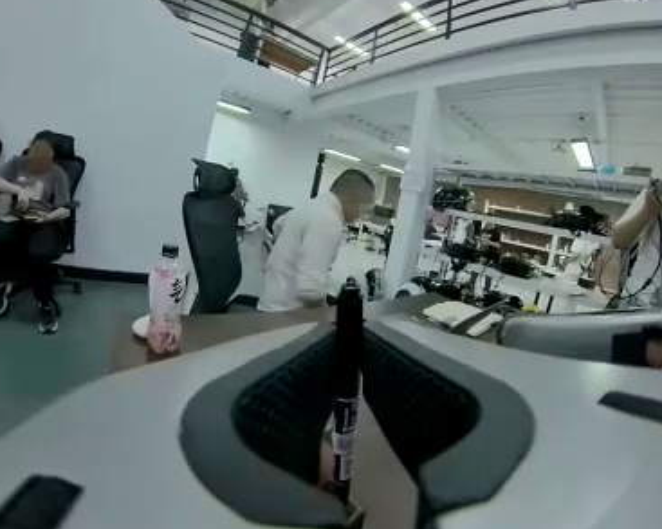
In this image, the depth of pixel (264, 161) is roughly 186.4 in.
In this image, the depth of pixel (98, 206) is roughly 68.4 in.
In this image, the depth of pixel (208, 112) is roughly 78.6 in.
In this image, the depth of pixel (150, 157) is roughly 72.9 in.
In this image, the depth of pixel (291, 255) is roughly 44.1 in.
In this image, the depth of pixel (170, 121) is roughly 72.4 in.
